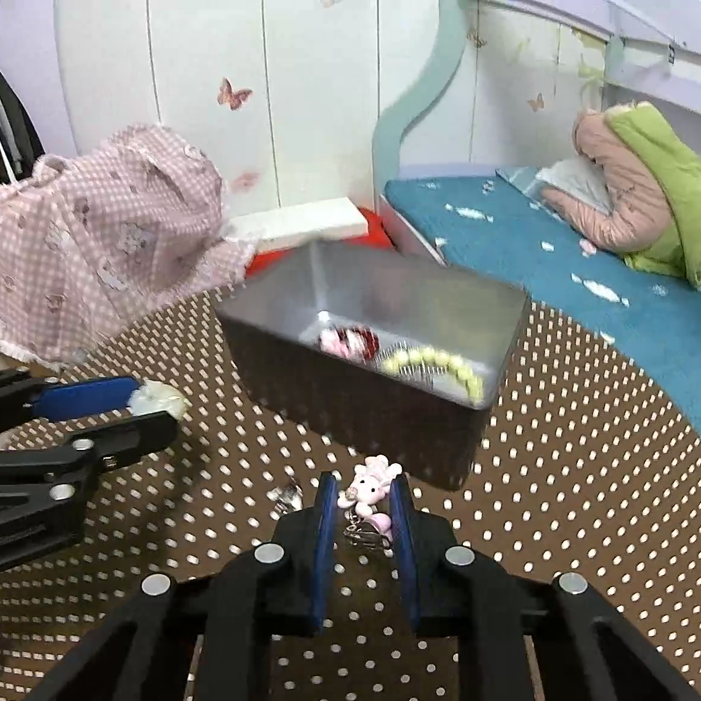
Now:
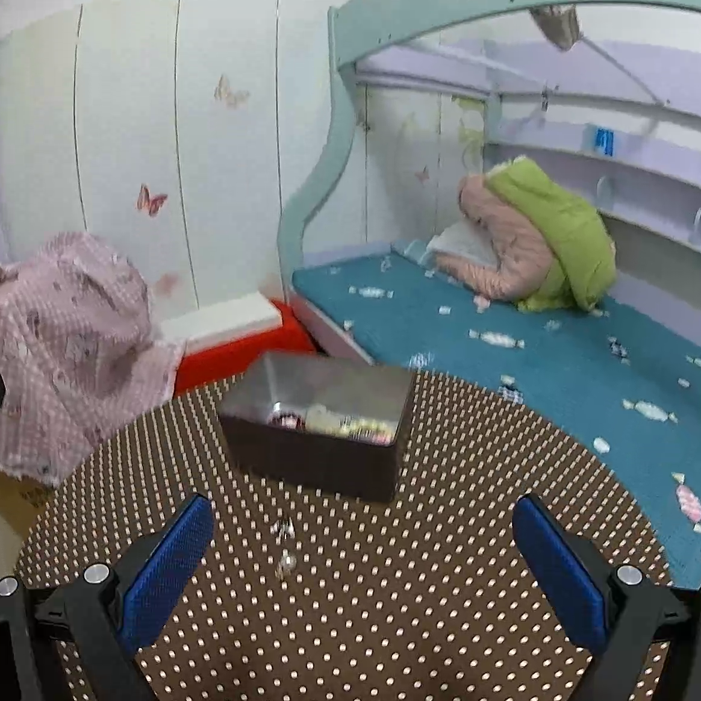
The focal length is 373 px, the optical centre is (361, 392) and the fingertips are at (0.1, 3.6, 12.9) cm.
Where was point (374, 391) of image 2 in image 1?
[465, 316]
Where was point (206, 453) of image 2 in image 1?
[216, 367]
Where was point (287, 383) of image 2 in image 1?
[341, 281]
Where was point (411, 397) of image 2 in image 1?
[516, 334]
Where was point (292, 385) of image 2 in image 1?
[349, 285]
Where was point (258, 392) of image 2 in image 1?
[292, 289]
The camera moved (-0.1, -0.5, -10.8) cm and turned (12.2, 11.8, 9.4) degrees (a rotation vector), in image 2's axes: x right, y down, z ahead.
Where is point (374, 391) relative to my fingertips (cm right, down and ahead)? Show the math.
Same point in image 1: (465, 316)
Lens distortion: small
Corrected for the turn = (465, 316) rotated by (-12.2, -11.8, -9.4) degrees = (378, 389)
Parallax in x = 378 − 374 = 4 px, too small to triangulate
Depth ≈ 33.7 cm
Right of the camera = (x − centre x) × depth / focal length = (374 − 361) × 33.7 / 373 = 1.2 cm
Down from the camera = (y − centre y) × depth / focal length = (391 − 392) × 33.7 / 373 = -0.1 cm
From the fingertips = (right, down, depth) − fingertips = (1.2, -0.1, 33.7) − (0.1, 3.6, 12.9) = (1.1, -3.7, 20.8) cm
Between the fingers? no
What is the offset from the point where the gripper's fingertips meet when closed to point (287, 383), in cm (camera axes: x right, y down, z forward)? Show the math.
Same point in image 1: (341, 281)
Lens distortion: small
Corrected for the turn = (341, 281) rotated by (-12.2, -11.8, -9.4) degrees = (253, 372)
Parallax in x = 253 − 287 = -34 px
Pixels from centre = 253 − 361 = -108 px
Depth = (focal length × move right − pixels from centre × move ahead) / parallax = (373 × (-0.1) − (-108) × (-10.8)) / (-34) = (-37.3 − 1166.4) / (-34) = -1203.7 / (-34) = 35.4 cm
Right of the camera = (x − centre x) × depth / focal length = (287 − 361) × 35.4 / 373 = -7.0 cm
Down from the camera = (y − centre y) × depth / focal length = (383 − 392) × 35.4 / 373 = -0.9 cm
From the fingertips = (right, down, depth) − fingertips = (-7.0, -0.9, 35.4) − (0.1, 3.6, 12.9) = (-7.1, -4.5, 22.5) cm
Between the fingers? no
